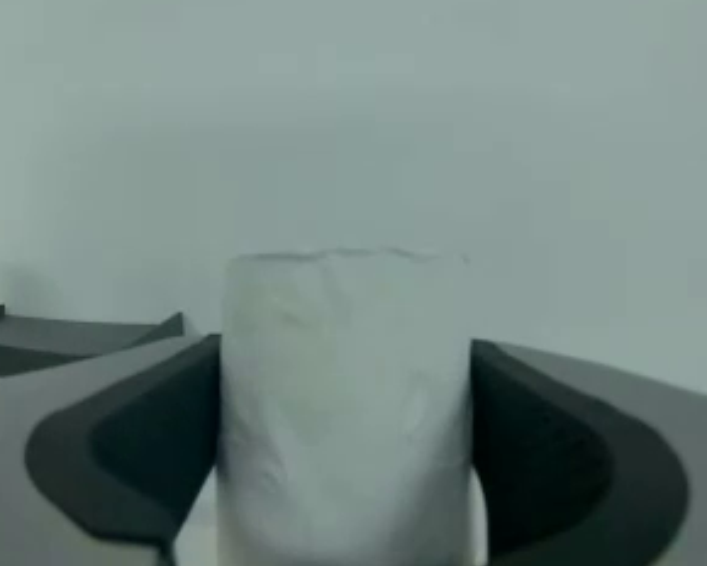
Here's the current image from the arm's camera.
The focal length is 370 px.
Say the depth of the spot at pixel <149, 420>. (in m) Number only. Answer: 0.079
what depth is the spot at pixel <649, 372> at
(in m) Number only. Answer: 0.305
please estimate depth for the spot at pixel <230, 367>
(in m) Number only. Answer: 0.107
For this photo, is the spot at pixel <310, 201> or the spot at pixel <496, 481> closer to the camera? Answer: spot at pixel <496, 481>
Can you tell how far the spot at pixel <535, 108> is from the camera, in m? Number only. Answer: 0.265
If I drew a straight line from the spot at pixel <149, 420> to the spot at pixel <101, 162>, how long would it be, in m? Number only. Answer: 0.264
